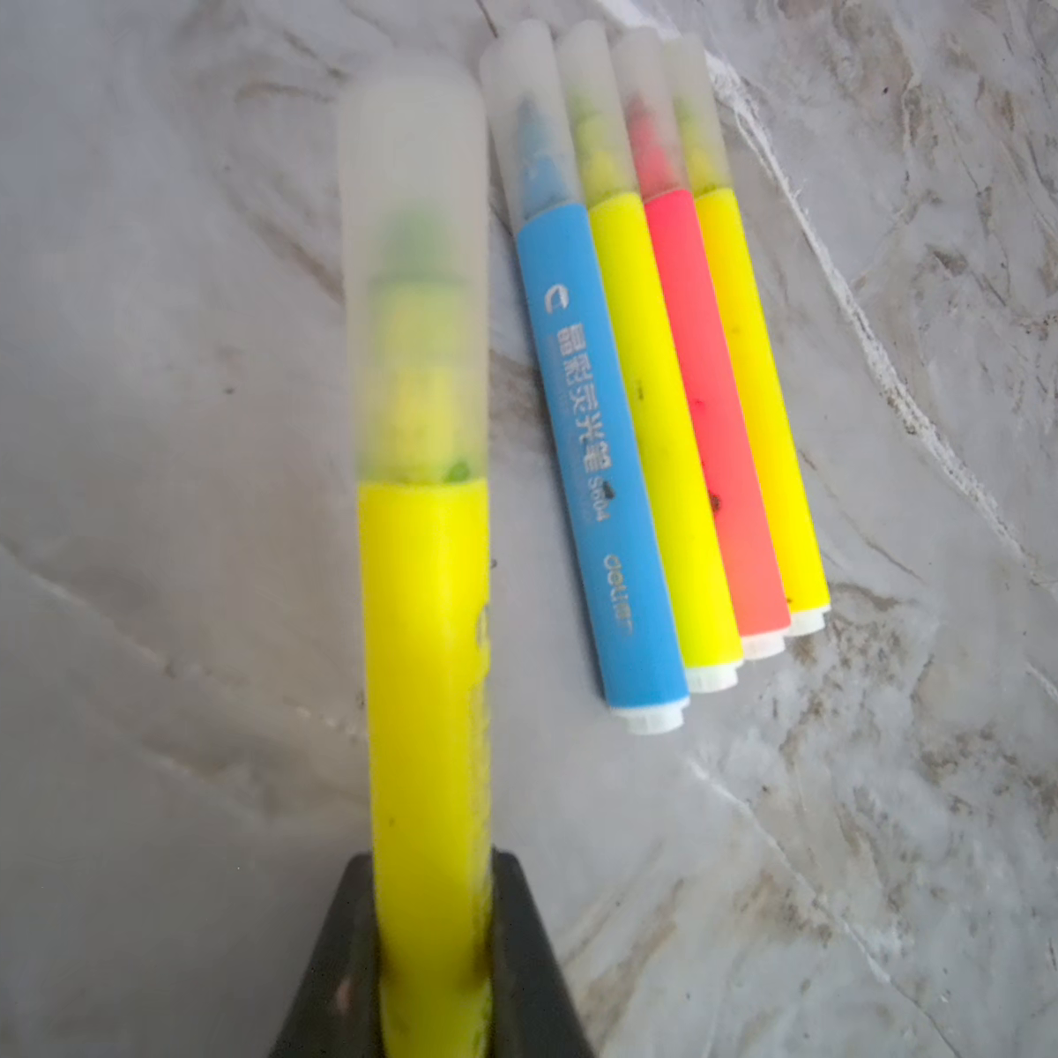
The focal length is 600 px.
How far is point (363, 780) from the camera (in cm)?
10.1
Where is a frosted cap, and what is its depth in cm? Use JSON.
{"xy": [637, 56], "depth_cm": 13.4}
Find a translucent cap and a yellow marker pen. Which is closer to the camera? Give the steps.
Translucent cap: pixel (519, 68), depth: about 12.3 cm
Yellow marker pen: pixel (408, 504), depth: about 6.2 cm
Comparison: 6.2 < 12.3
Answer: yellow marker pen
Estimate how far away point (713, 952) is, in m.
0.129
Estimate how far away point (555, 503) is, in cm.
12.5
